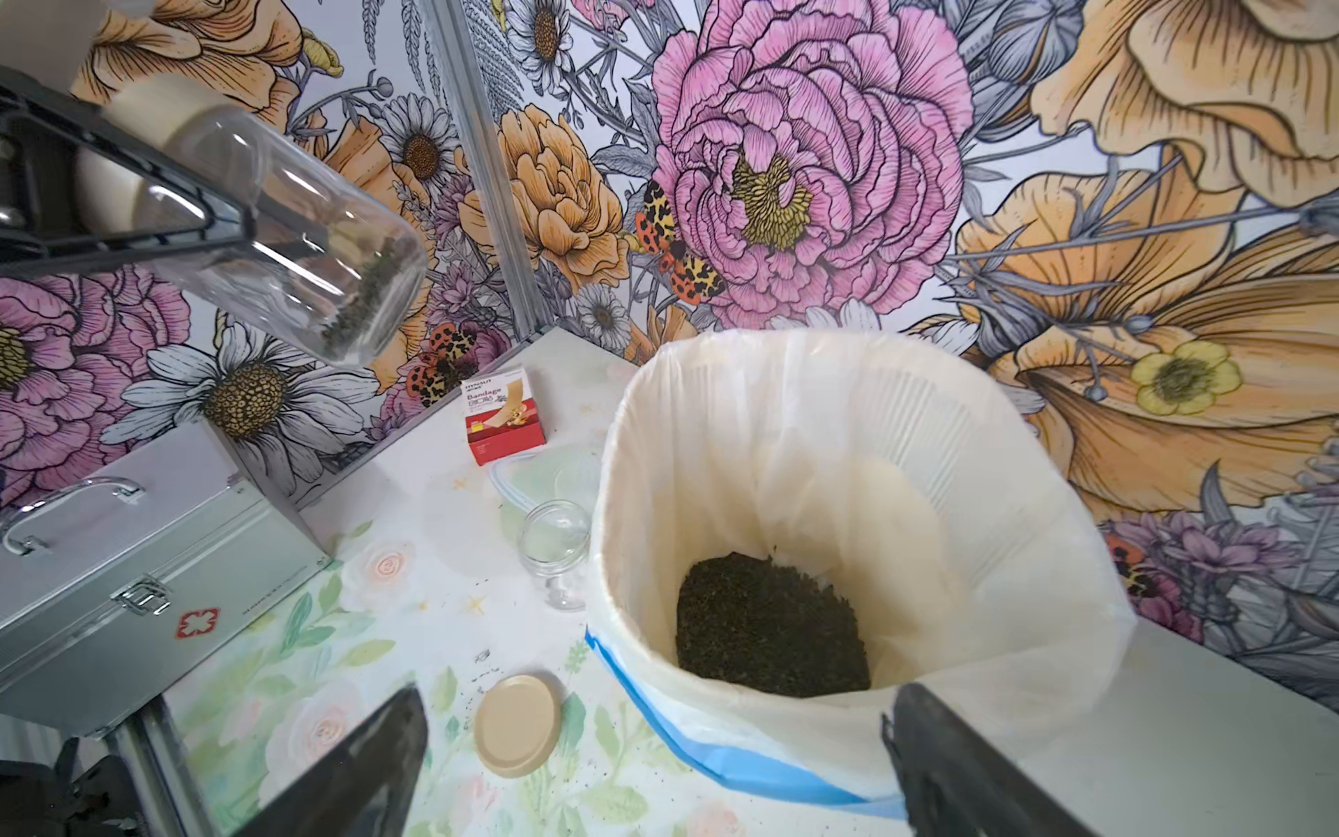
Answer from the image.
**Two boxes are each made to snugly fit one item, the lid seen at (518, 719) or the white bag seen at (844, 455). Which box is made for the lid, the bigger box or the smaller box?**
the smaller box

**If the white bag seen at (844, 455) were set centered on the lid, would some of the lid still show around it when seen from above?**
no

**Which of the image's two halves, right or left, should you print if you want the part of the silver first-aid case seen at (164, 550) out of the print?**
right

